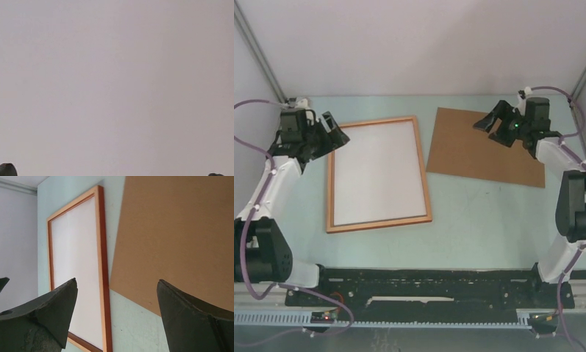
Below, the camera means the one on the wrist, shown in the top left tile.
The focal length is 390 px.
point 225,64 vs point 19,62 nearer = point 19,62
Distance (point 158,70, the sheet at 90,80) (millimeters) = 69
the sheet at 90,80 distance from lens (millimeters) = 335
camera-to-point 58,148 distance (millimeters) = 317
line length point 185,2 to point 225,64 (millimeters) = 75
